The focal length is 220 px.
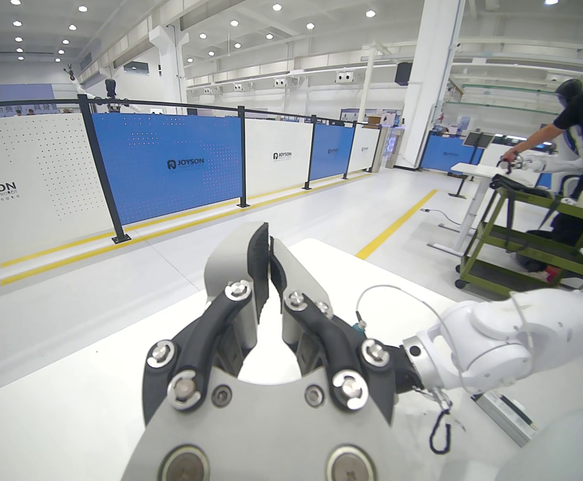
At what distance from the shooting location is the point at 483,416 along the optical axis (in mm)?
374

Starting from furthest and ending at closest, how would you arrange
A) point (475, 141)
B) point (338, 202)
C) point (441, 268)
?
1. point (475, 141)
2. point (338, 202)
3. point (441, 268)

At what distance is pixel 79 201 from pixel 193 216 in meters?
0.980

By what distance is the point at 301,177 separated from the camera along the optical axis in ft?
11.565

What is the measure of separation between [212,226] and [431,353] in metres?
2.137

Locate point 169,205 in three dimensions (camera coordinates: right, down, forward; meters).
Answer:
(-1.039, -0.371, 2.113)

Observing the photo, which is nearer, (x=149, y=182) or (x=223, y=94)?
(x=149, y=182)

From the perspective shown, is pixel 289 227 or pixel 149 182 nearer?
pixel 149 182

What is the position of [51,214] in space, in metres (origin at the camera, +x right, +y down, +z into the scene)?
(-1.621, -0.205, 1.469)

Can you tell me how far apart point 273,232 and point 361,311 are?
5.508 ft

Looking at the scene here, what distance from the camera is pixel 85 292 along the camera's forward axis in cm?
131.9

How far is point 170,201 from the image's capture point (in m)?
2.099

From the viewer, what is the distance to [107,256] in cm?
162.7

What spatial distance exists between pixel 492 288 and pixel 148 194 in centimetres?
288.6

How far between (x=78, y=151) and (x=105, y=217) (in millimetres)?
521

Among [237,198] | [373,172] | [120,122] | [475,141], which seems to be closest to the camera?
[120,122]

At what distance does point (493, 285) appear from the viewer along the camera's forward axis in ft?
4.949

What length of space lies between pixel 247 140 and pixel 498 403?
269.5cm

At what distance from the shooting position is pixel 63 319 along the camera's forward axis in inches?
44.95

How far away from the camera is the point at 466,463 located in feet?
1.016

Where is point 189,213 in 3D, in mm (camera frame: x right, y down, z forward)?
(-939, -317, 2351)

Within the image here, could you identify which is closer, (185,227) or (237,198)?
(185,227)

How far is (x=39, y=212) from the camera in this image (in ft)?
4.626
